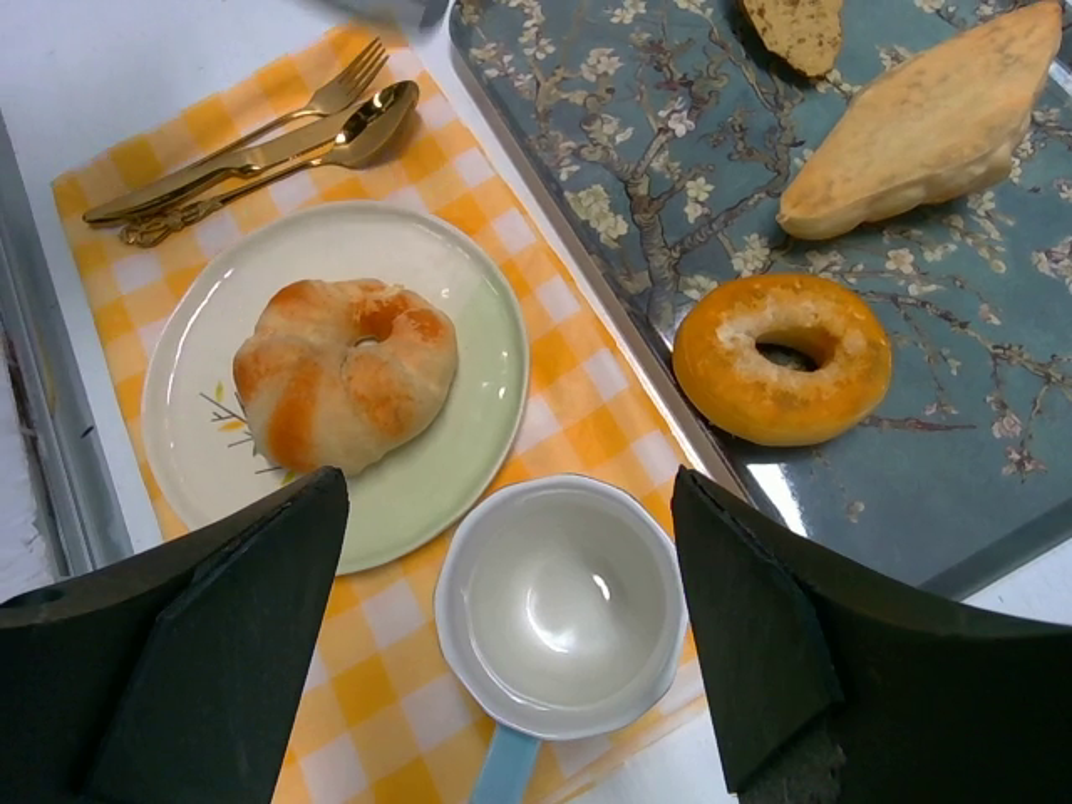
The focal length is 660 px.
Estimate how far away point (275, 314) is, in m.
0.327
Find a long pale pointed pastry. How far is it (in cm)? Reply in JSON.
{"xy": [932, 133], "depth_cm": 30.8}
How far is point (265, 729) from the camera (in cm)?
10.3
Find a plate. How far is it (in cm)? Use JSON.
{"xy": [407, 498], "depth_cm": 32.7}
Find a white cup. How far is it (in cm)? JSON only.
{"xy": [560, 598], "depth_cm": 24.3}
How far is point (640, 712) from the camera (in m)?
0.191
